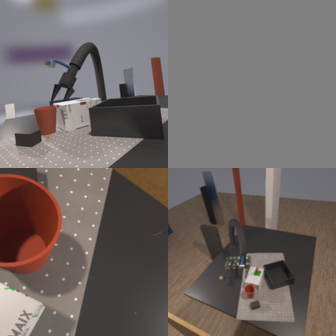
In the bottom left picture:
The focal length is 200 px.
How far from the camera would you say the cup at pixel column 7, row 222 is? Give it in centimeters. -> I'd estimate 23.2 cm.
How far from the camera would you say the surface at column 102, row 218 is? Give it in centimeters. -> I'd estimate 28.6 cm.
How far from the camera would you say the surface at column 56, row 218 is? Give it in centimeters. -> I'd estimate 18.4 cm.
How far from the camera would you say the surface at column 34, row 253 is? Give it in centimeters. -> I'd estimate 25.1 cm.
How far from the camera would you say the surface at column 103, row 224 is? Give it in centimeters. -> I'd estimate 28.4 cm.
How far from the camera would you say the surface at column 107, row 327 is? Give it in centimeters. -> I'd estimate 24.1 cm.
